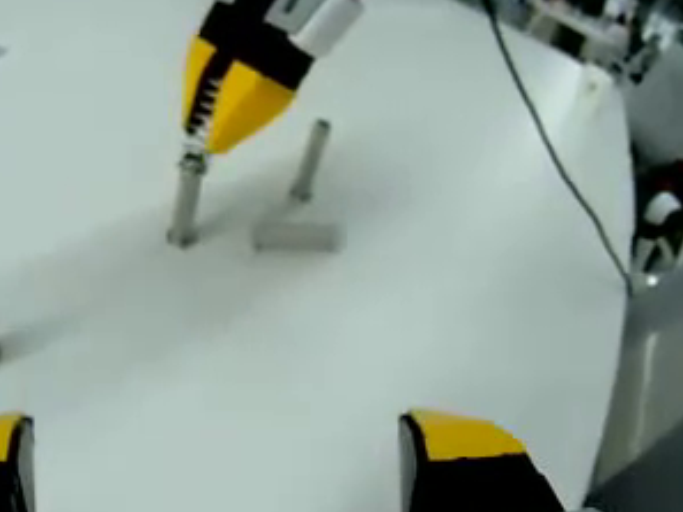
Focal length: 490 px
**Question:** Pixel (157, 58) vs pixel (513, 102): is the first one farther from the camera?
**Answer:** No

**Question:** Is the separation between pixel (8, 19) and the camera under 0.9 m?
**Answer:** Yes

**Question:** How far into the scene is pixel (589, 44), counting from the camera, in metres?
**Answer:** Seen from the camera, pixel (589, 44) lies at a depth of 5.096 m.

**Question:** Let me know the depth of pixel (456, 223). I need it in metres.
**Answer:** Pixel (456, 223) appears at a camera distance of 0.384 m.

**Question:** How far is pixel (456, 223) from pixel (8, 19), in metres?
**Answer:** The Euclidean distance from pixel (456, 223) to pixel (8, 19) measures 0.542 m.

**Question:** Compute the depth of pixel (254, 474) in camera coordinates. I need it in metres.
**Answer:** In this image, the depth of pixel (254, 474) is roughly 0.187 m.

